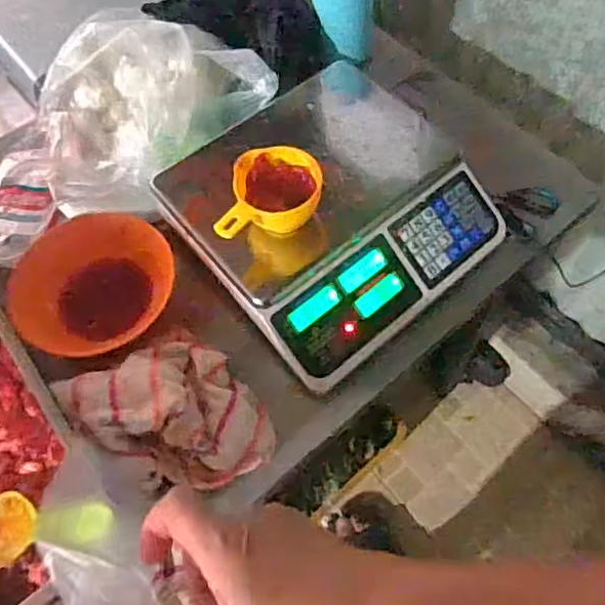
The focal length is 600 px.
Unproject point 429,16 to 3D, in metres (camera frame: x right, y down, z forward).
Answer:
(0.231, -0.521, 1.032)

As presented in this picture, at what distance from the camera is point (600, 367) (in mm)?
1290

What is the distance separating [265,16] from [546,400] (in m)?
1.040

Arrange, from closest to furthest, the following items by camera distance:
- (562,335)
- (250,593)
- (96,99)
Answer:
(250,593) → (96,99) → (562,335)

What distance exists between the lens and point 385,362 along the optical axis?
0.664 meters

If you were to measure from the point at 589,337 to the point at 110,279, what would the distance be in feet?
3.356

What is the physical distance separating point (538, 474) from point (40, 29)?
1341 mm

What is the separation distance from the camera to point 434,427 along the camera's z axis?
4.602 feet

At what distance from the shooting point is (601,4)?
2.613ft

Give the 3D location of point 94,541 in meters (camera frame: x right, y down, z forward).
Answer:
(-0.134, 0.153, 0.415)

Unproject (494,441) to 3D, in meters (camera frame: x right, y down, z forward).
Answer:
(0.444, 0.312, 1.406)

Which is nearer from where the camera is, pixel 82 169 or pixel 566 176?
pixel 82 169

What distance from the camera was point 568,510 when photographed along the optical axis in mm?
1374

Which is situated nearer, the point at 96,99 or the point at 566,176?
the point at 96,99

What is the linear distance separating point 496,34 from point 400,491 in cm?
95.4

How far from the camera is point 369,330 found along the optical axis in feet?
2.129

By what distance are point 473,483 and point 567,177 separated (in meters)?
0.735

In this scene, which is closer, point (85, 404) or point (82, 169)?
point (85, 404)

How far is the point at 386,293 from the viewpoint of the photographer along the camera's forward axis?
2.135 ft

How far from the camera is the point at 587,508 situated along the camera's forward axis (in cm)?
136.5

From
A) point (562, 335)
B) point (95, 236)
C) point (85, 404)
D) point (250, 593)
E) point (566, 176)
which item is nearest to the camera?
point (250, 593)

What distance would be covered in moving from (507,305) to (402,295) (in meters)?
0.783

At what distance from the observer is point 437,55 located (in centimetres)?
106.0
